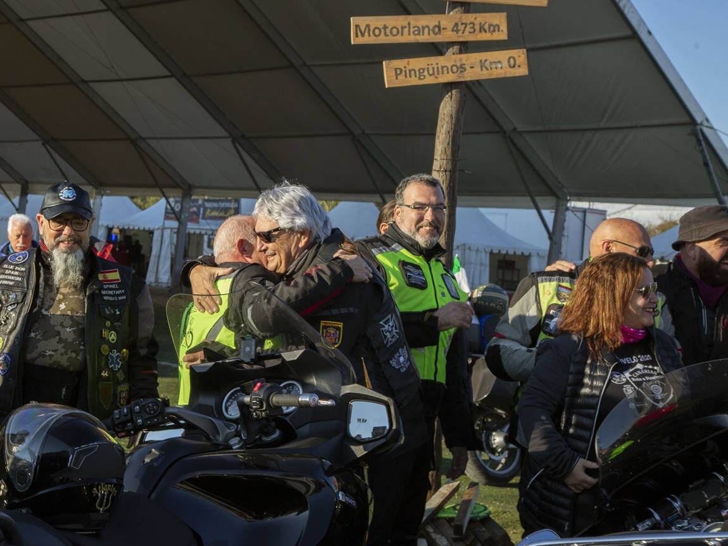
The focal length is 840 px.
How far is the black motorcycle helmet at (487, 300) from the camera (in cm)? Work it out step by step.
Edges: (469, 299), (509, 299)
True span ≈ 32.9 cm
Span in pixels = 509 - 469 = 40 px
Distance = focal length · true span / span in pixels = 840 · 32.9 / 40 = 690.9 cm
